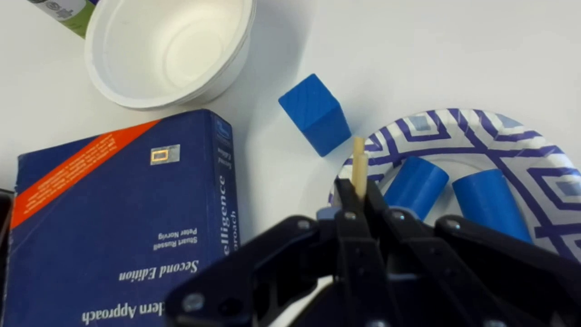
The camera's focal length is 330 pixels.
(1) Estimate the distance from the camera to the patterned paper bowl near column 465, row 118. Use centimeters. Round it. Write numbers in words.
Solution: twenty-one centimetres
(2) I want to know how far the surface at column 454, row 24 is from the patterned paper bowl near column 465, row 118. Use centimeters. Round it. Write numbers in words.
Solution: nine centimetres
(3) I'd like the distance from the camera to the surface at column 485, row 34. Use centimeters. Round it. Write numbers in words.
Solution: twenty-five centimetres
